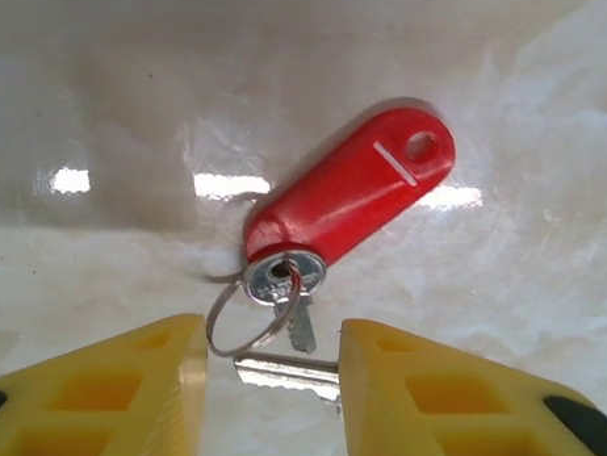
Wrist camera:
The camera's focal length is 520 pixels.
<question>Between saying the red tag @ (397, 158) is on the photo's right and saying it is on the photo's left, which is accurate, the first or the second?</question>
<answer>The first.</answer>
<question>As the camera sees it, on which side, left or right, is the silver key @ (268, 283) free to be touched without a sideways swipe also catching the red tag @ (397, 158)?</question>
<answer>Left.</answer>
